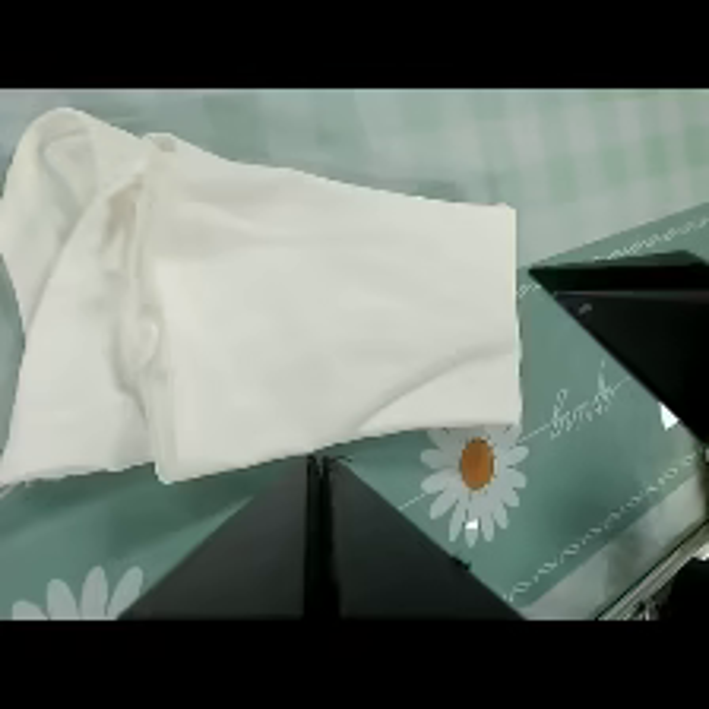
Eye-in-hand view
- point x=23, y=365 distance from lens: 14.9in
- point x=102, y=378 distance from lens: 15.9in
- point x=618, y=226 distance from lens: 27.6in
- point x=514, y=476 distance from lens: 23.9in
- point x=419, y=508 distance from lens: 21.3in
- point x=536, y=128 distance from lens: 24.7in
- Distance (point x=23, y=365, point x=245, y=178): 6.4in
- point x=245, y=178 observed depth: 17.5in
